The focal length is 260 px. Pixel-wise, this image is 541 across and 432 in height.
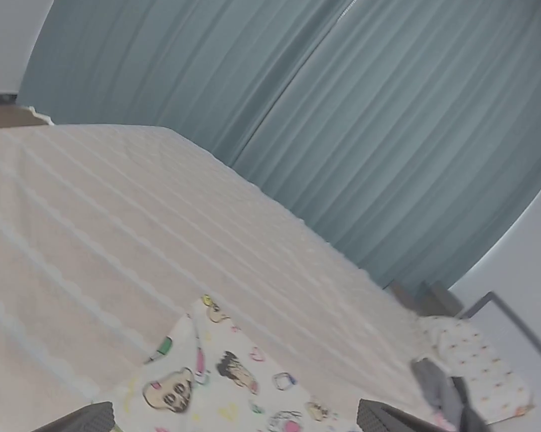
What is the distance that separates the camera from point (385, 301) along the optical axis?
1117 mm

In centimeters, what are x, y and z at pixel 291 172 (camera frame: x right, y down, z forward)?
(11.6, -24.1, 147.2)

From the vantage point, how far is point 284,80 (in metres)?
1.341

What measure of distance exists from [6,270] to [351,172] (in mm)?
1499

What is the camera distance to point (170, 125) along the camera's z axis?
141.2 cm

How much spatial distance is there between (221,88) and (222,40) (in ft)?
0.883

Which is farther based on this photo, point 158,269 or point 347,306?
point 347,306

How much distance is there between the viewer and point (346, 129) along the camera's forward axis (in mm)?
1402

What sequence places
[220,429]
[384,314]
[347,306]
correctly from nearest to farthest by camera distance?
[220,429]
[347,306]
[384,314]

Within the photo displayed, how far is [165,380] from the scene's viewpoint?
0.198m

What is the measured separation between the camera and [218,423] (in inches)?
7.62

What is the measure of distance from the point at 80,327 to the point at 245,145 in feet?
4.404

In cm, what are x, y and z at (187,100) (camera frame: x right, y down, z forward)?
(-43.3, -65.1, 137.7)

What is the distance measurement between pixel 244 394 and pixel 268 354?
88mm

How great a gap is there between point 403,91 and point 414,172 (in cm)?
44.6

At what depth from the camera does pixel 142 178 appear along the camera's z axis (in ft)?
1.795

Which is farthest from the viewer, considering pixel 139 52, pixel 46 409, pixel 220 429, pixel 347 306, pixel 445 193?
pixel 445 193

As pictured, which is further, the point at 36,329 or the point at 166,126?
the point at 166,126

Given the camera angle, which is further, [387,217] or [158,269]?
[387,217]

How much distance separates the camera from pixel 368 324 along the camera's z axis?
711 mm

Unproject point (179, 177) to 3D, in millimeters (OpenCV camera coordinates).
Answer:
(-246, -113, 696)

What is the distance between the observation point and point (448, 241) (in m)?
1.600

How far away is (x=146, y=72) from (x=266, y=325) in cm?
154.0
